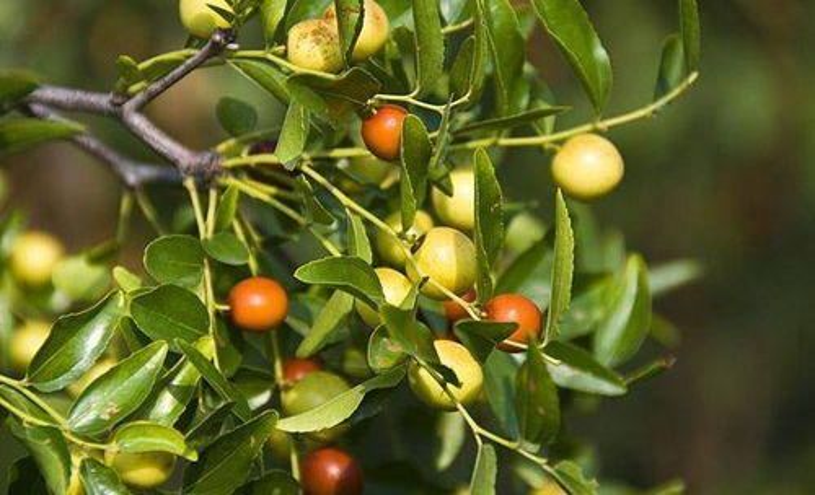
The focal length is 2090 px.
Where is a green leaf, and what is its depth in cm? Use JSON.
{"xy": [561, 267], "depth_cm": 59.9}
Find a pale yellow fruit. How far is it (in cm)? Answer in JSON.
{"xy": [458, 368], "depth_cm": 61.1}
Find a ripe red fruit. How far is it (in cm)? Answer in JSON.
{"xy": [258, 303], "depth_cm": 64.4}
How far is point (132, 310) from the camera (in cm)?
61.3
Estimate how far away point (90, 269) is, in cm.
80.6
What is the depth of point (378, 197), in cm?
68.9
